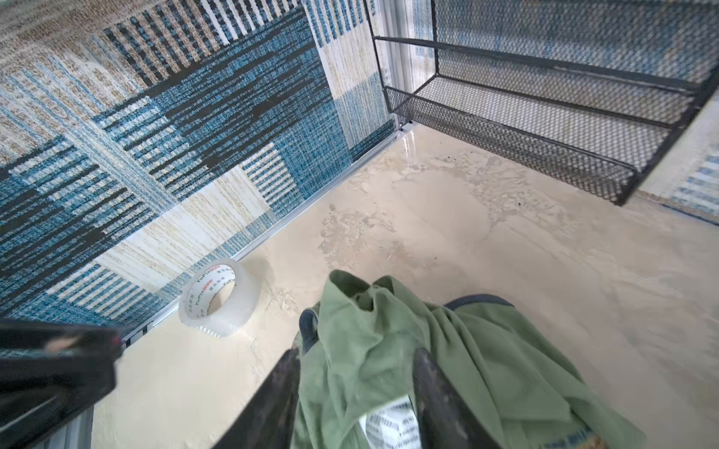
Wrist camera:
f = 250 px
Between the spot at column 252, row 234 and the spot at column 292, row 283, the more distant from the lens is the spot at column 252, row 234.
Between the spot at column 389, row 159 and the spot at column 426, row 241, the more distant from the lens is the spot at column 389, row 159.
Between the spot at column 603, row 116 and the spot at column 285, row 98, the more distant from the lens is the spot at column 285, row 98.
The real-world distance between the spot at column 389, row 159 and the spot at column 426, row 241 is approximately 19.4 cm.
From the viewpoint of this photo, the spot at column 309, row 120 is 48.0 cm away.
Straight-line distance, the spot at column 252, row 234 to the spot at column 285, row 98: 26.0 cm.
